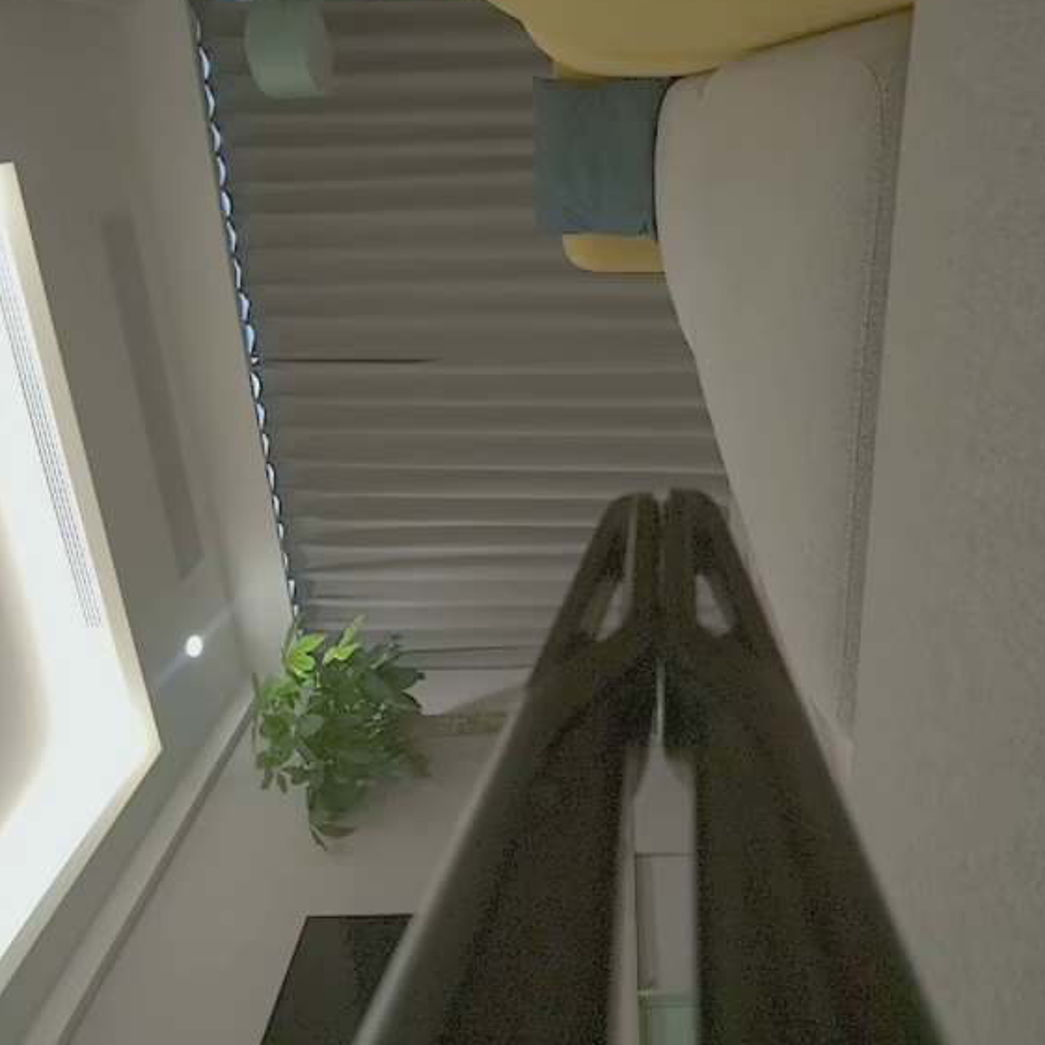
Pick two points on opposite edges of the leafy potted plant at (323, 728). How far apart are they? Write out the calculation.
Real size ~ 71.4 cm
Opposite edges: (261, 778), (402, 666)
Apparent size = sqrt((402 - 261)**2 + (778 - 666)**2) = 180 px
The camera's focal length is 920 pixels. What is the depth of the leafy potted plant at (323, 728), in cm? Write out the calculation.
Depth = focal length * real size / apparent size = 920 * 71.4 / 180 = 364.9 cm
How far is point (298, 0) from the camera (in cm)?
314.0
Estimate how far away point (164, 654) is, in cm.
375.9
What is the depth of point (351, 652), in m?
3.715
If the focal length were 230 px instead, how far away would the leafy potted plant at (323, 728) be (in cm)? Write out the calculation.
Depth = focal length * real size / apparent size = 230 * 71.4 / 180 = 91.2 cm
